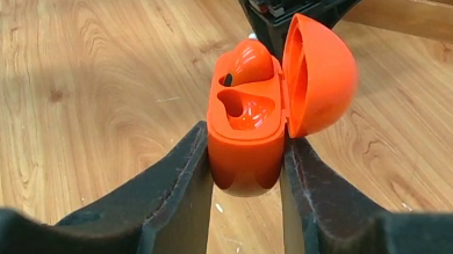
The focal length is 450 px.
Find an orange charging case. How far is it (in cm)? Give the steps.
Pixel: (302, 94)
Endpoints: (209, 159), (334, 32)
Size in pixels = √((334 − 209)² + (159 − 32)²) = 178 px
Actual size ≈ 4.7 cm
Distance from the camera = focal length × actual size / size in pixels = 450 × 4.7 / 178 = 11.9 cm
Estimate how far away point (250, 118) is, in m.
0.12
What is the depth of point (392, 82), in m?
0.49
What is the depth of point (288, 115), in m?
0.12
